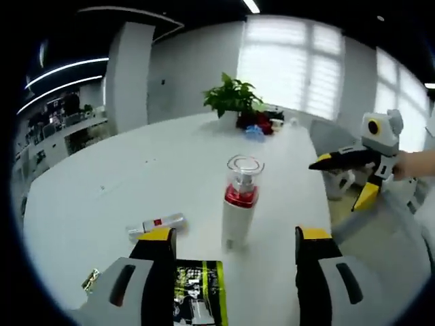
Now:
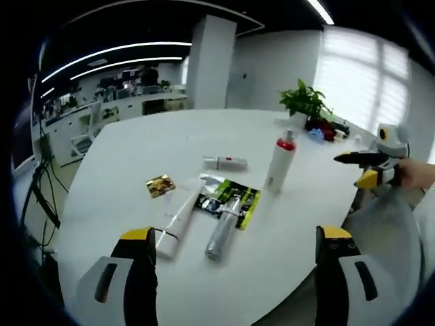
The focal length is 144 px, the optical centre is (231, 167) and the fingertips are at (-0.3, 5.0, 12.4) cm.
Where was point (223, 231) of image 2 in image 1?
out of view
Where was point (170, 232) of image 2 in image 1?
out of view
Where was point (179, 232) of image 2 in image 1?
out of view
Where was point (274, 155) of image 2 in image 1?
[224, 214]
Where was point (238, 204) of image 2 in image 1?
[203, 303]
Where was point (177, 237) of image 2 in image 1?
out of view
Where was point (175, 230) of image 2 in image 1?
out of view
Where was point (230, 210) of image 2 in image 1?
[197, 320]
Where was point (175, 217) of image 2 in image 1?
out of view
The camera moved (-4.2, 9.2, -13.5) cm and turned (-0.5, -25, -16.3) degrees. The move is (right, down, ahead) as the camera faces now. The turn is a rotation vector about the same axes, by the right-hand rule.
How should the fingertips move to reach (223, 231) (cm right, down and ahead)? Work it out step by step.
Same point in image 1: out of view, so can't triangulate
Depth: about 20.9 cm
Right of the camera: about -1.3 cm
Down from the camera: about 9.9 cm
From the fingertips = (right, down, depth) - fingertips = (-1.3, 9.9, 20.9) - (-0.3, 5.0, 12.4) = (-1.0, 4.9, 8.5) cm
Would the fingertips close on that exact spot? no
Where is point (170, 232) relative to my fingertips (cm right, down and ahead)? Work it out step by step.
Same point in image 1: out of view, so can't triangulate
Depth: about 19.2 cm
Right of the camera: about -9.4 cm
Down from the camera: about 10.1 cm
From the fingertips = (right, down, depth) - fingertips = (-9.4, 10.1, 19.2) - (-0.3, 5.0, 12.4) = (-9.1, 5.1, 6.8) cm
Would the fingertips close on that exact spot? no
